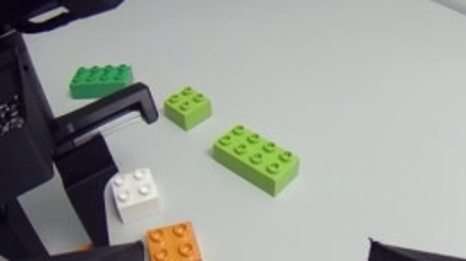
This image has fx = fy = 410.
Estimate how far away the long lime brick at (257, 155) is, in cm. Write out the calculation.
Real span ≈ 3.5 cm
Edges: (244, 177), (267, 139)
Span in the image = √((267 - 244)² + (177 - 139)²) = 44 px
Depth = focal length × real span / span in the image = 410 × 3.5 / 44 = 32.6 cm
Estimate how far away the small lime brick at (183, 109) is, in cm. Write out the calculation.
Real span ≈ 4.3 cm
Edges: (166, 118), (208, 98)
Span in the image = √((208 - 166)² + (118 - 98)²) = 47 px
Depth = focal length × real span / span in the image = 410 × 4.3 / 47 = 37.5 cm
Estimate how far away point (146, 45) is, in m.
0.48
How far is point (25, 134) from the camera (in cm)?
12.6
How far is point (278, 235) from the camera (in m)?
0.28
